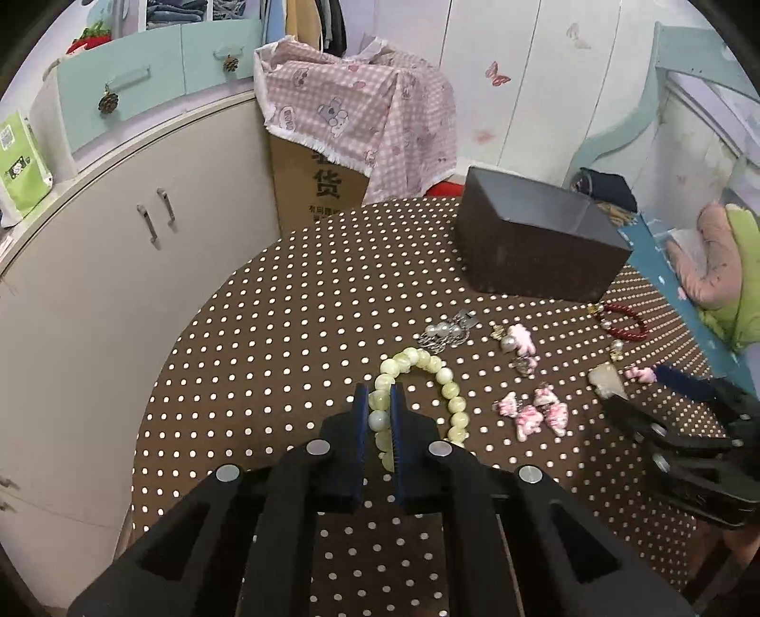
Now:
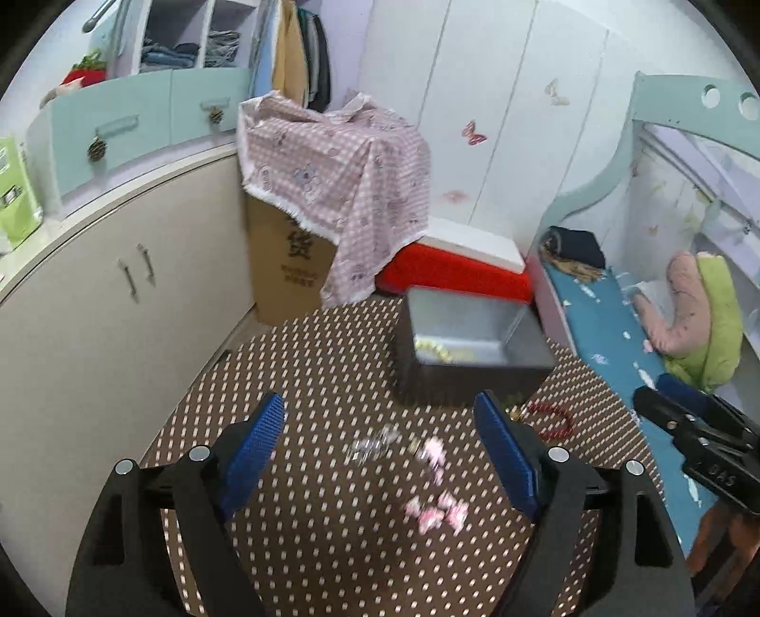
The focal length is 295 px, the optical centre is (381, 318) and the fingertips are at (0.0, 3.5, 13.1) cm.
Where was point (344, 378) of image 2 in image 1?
[405, 264]
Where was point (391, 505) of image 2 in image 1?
[481, 401]
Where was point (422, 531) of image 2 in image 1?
[522, 437]
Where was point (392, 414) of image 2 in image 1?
[466, 300]
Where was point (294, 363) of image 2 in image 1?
[344, 252]
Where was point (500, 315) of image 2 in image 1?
[565, 206]
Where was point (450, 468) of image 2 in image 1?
[540, 361]
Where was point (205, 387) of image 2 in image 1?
[235, 283]
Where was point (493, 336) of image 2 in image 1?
[564, 222]
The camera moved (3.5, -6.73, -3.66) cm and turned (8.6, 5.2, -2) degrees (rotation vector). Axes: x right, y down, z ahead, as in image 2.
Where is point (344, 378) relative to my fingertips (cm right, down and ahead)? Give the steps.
Same point in image 1: (405, 264)
Lens distortion: small
With the camera's turn undone = (405, 264) rotated by (-8.6, -5.2, 2) degrees = (379, 309)
Parallax in y = 309 - 378 = -69 px
Pixels from centre = 309 - 318 = -9 px
Depth = (focal length * move down - pixels from centre * move ahead) / parallax = (295 * (-6.73) - (-9) * (-3.66)) / (-69) = (-1985.35 - 32.94) / (-69) = -2018.29 / (-69) = 29.3 cm
Right of the camera = (x - centre x) * depth / focal length = (344 - 381) * 29.3 / 295 = -3.7 cm
Down from the camera = (y - centre y) * depth / focal length = (378 - 318) * 29.3 / 295 = 6.0 cm
Offset = (right, down, depth) - fingertips = (-3.7, 6.0, 29.3) - (0.0, 3.5, 13.1) = (-3.7, 2.5, 16.2) cm
Between the fingers? no
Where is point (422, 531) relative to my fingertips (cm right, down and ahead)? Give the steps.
Same point in image 1: (522, 437)
Lens distortion: too large to triangulate
Depth by eye ~ 18.0 cm
Right of the camera ~ 3.2 cm
Down from the camera ~ 16.3 cm
Offset = (right, down, depth) - fingertips = (3.2, 16.3, 18.0) - (0.0, 3.5, 13.1) = (3.2, 12.8, 4.9) cm
Between the fingers? no
